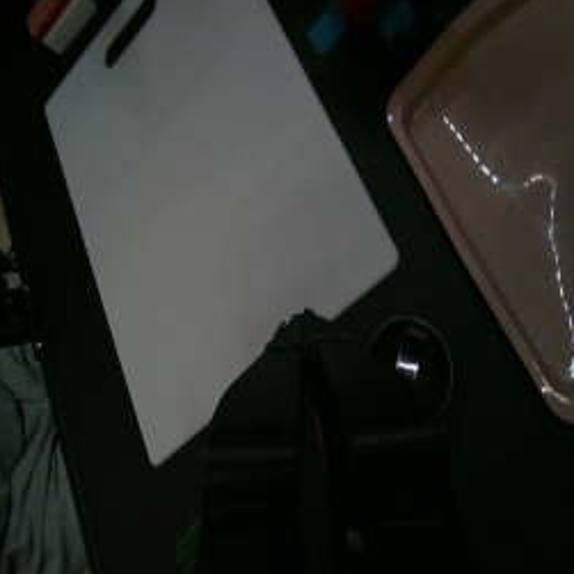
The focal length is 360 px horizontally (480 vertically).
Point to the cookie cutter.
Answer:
(408,355)

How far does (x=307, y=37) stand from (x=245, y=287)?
0.609ft

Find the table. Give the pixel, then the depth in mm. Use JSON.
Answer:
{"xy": [360, 67], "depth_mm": 316}

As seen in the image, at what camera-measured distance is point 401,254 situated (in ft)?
0.95

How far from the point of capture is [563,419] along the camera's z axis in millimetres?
233

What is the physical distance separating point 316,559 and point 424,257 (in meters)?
0.20

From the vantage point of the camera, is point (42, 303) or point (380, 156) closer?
point (380, 156)

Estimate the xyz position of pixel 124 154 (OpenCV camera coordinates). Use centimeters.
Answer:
(-19.0, -11.6, 41.7)

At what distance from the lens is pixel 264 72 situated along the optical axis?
35.2 cm

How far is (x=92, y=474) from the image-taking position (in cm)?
39.2

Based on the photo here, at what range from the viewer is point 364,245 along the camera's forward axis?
0.973 ft

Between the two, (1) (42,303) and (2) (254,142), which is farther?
(1) (42,303)

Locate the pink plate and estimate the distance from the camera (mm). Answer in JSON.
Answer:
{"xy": [497, 158], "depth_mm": 267}

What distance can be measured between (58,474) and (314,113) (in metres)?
0.52

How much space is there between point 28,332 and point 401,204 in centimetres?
44.6

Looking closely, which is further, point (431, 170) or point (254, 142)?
point (254, 142)

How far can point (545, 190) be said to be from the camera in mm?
253

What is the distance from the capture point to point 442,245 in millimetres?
278

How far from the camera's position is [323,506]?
0.29m

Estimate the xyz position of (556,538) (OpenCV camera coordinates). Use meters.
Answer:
(0.175, 0.123, 0.231)

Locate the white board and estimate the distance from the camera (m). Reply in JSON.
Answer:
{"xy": [200, 204], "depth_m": 0.366}
